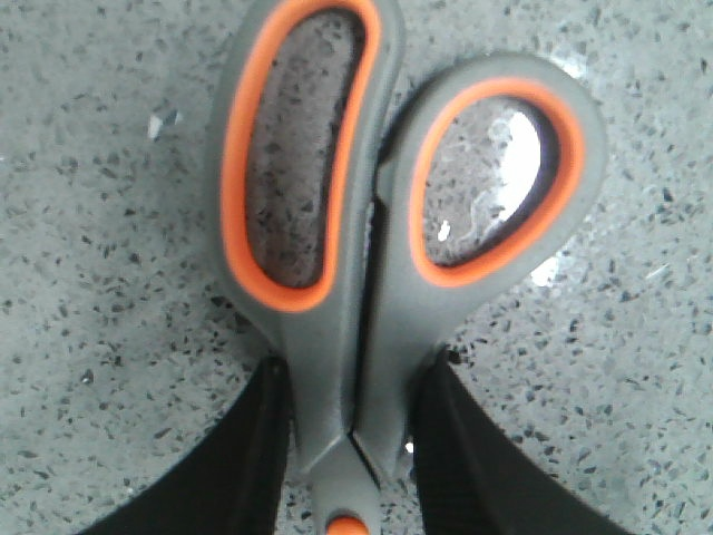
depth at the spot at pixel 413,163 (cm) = 11
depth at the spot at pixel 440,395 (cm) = 10
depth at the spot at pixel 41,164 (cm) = 13
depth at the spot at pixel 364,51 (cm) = 11
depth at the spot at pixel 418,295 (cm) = 11
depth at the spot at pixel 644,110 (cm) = 12
